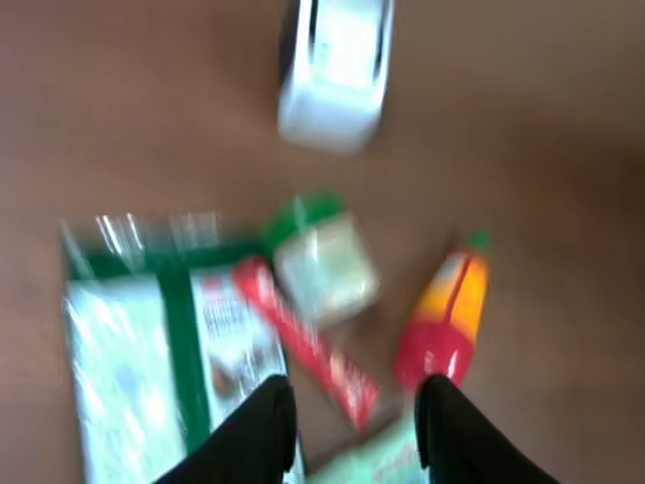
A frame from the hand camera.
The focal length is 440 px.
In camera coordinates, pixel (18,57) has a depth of 32.6 centimeters.
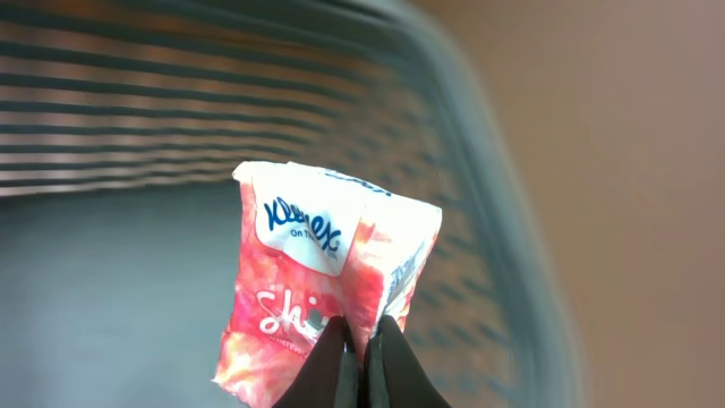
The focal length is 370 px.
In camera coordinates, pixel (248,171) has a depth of 10.4 centimeters.
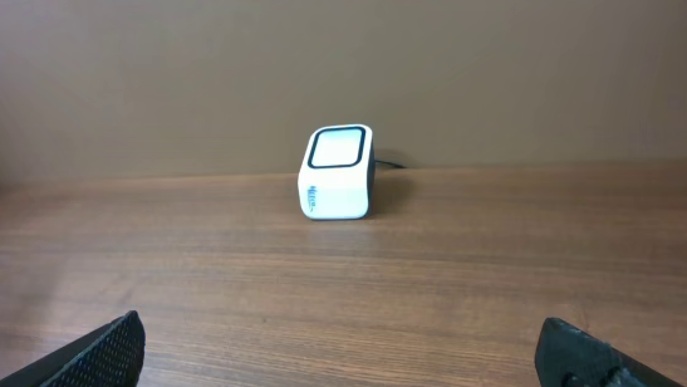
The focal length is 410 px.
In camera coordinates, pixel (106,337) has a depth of 8.0 centimeters.
